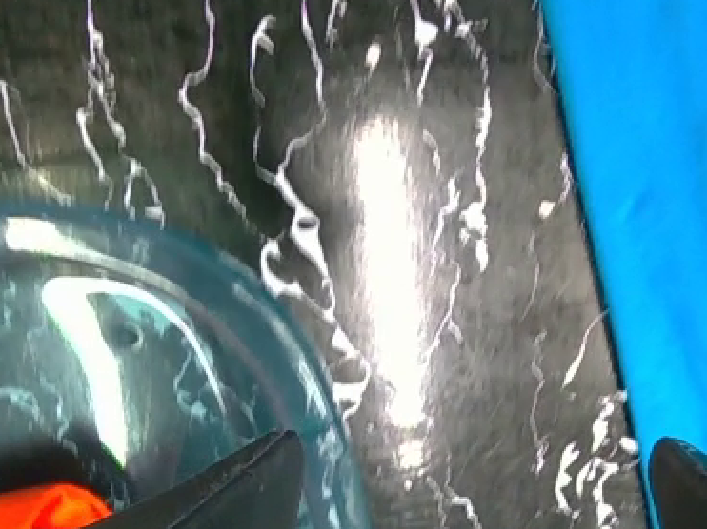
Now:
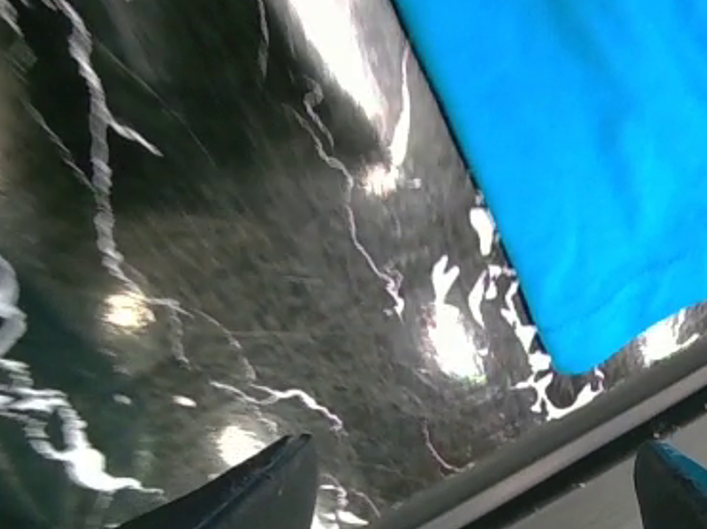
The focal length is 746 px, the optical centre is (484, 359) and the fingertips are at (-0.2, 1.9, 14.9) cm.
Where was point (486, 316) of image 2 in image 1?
[584, 491]
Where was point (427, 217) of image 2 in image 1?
[572, 416]
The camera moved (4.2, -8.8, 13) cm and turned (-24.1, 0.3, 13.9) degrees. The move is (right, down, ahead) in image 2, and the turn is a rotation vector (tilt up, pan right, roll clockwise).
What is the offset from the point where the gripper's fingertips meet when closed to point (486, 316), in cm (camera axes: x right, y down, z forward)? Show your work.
Match in image 1: (584, 491)
Lens distortion: small
Without the rotation = (584, 491) rotated by (24.1, -0.3, -13.9) degrees = (573, 147)
Parallax in y = 147 - 316 = -169 px
Pixels from centre = 147 - 359 = -212 px
Depth = (focal length * move down - pixels from centre * move ahead) / parallax = (746 * (-8.8) - (-212) * 13) / (-169) = (-6564.8 - (-2756)) / (-169) = -3808.8 / (-169) = 22.5 cm
Right of the camera = (x - centre x) * depth / focal length = (486 - 484) * 22.5 / 746 = 0.1 cm
Down from the camera = (y - centre y) * depth / focal length = (316 - 359) * 22.5 / 746 = -1.3 cm
From the fingertips = (right, down, depth) - fingertips = (0.1, -1.3, 22.5) - (-0.2, 1.9, 14.9) = (0.3, -3.2, 7.6) cm
If I closed now, would that point be between the fingertips? no
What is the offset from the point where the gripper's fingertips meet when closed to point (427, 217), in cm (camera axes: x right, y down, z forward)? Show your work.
Match in image 1: (572, 416)
Lens distortion: small
Without the rotation = (572, 416) rotated by (24.1, -0.3, -13.9) degrees = (545, 70)
Parallax in y = 70 - 217 = -147 px
Pixels from centre = 70 - 359 = -289 px
Depth = (focal length * move down - pixels from centre * move ahead) / parallax = (746 * (-8.8) - (-289) * 13) / (-147) = (-6564.8 - (-3757)) / (-147) = -2807.8 / (-147) = 19.1 cm
Right of the camera = (x - centre x) * depth / focal length = (427 - 484) * 19.1 / 746 = -1.5 cm
Down from the camera = (y - centre y) * depth / focal length = (217 - 359) * 19.1 / 746 = -3.6 cm
From the fingertips = (right, down, depth) - fingertips = (-1.5, -3.6, 19.1) - (-0.2, 1.9, 14.9) = (-1.3, -5.5, 4.2) cm
If I closed now, would that point be between the fingertips? no
